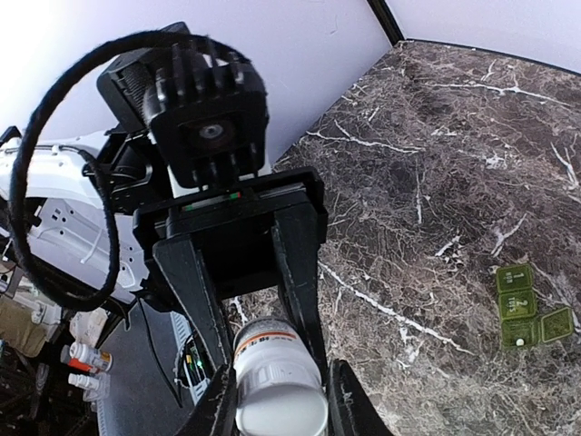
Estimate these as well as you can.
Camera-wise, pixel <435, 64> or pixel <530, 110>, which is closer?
pixel <530, 110>

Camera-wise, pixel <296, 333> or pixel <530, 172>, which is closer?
pixel <296, 333>

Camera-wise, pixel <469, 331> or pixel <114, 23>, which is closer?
pixel <469, 331>

